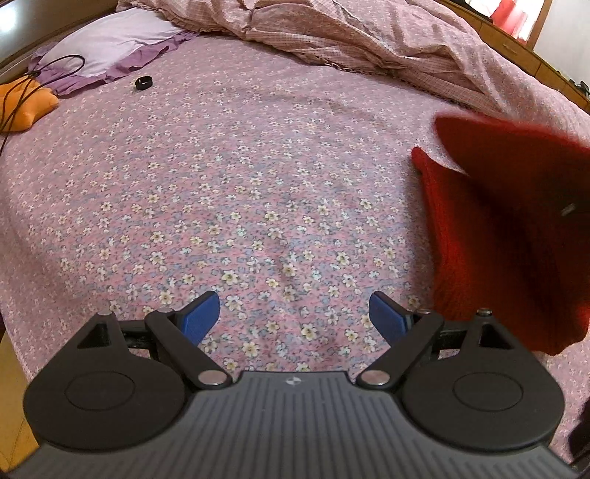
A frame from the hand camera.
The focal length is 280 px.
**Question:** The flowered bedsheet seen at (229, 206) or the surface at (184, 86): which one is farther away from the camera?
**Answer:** the surface at (184, 86)

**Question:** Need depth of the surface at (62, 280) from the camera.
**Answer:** 167 mm

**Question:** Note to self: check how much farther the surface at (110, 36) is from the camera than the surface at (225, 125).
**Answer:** 92 mm

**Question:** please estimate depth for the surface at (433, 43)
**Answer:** 408 mm

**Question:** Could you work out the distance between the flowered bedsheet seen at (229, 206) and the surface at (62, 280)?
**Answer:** 166 mm

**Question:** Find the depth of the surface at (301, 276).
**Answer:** 207 mm

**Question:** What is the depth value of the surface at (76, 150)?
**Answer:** 248 mm

